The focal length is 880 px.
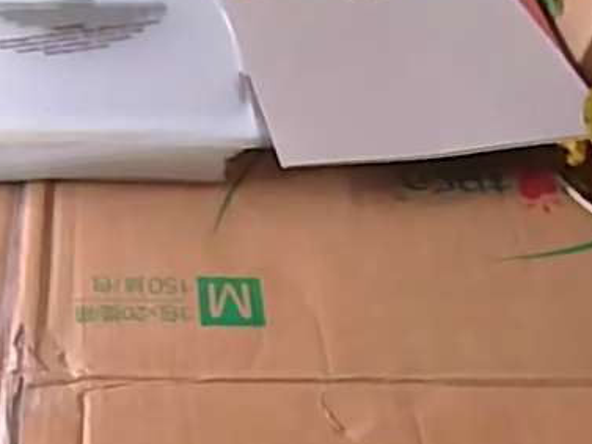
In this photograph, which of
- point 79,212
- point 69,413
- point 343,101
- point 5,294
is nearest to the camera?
point 69,413

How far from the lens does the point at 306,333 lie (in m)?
0.457

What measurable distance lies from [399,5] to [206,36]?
0.439ft

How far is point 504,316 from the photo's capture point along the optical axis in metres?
0.490

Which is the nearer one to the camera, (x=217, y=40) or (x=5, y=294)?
(x=5, y=294)

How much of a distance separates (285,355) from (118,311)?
8.8 centimetres

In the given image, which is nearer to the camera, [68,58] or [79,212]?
[79,212]

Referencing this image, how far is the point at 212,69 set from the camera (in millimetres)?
547

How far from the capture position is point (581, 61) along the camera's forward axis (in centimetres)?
61.0

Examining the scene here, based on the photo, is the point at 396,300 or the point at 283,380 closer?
the point at 283,380

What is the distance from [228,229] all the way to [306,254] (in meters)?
0.045

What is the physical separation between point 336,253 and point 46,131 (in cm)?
17.9

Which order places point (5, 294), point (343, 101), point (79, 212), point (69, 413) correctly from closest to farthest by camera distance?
point (69, 413)
point (5, 294)
point (79, 212)
point (343, 101)

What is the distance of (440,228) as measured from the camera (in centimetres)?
52.9

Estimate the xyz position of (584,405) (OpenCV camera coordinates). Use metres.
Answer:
(0.135, 0.090, 0.456)

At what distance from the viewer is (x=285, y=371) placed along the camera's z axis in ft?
1.433

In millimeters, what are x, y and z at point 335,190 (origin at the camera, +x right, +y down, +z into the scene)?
(21, -18, 534)

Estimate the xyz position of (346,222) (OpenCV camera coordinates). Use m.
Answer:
(0.026, 0.001, 0.520)

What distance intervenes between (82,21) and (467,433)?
34.7 cm

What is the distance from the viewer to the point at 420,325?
475mm

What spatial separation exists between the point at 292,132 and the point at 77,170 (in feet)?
0.410

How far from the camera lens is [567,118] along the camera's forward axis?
55.7cm

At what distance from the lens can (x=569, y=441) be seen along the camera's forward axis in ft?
1.442
